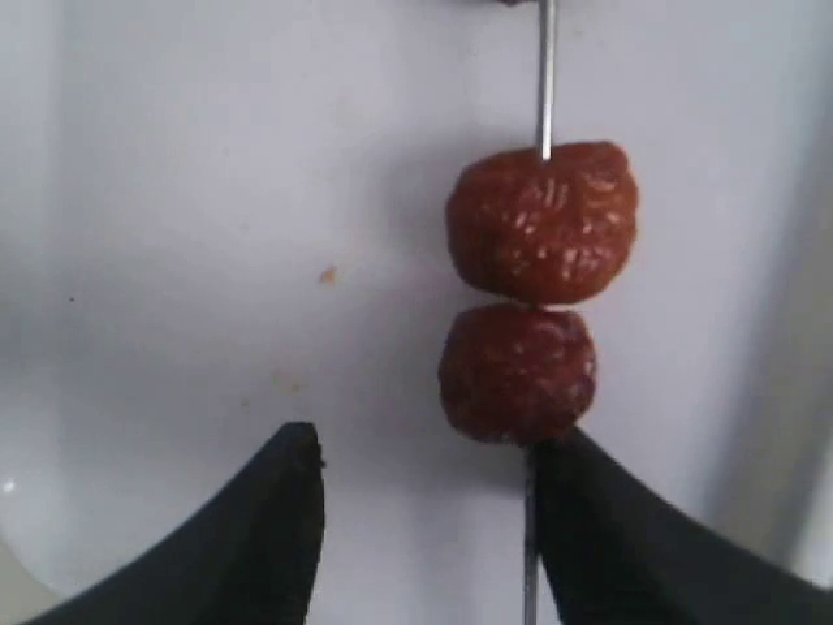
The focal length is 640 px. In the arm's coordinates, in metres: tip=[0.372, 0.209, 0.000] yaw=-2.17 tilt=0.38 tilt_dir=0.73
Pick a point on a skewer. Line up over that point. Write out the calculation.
Skewer: at (548, 18)
Going straight down, the gripper lands at: (441, 440)
Offset right in the image ≈ 0.014 m
Offset up in the image ≈ 0.080 m
Image right, in the arm's axes = (cos(yaw), sin(yaw)) = (cos(-2.17), sin(-2.17)) = (-0.564, -0.826)
Image up, in the arm's axes = (-sin(yaw), cos(yaw)) = (0.826, -0.564)
Move = offset right * image right + offset up * image up = 0.014 * (-0.564, -0.826) + 0.080 * (0.826, -0.564) = (0.058, -0.057) m
Target = tip + move = (0.372, 0.209) + (0.058, -0.057) = (0.430, 0.152) m
Distance to move = sqrt(0.058^2 + (-0.057)^2) = 0.081 m
Lined up before moving (within 0.02 m)? 0.081 >= 0.02, so no
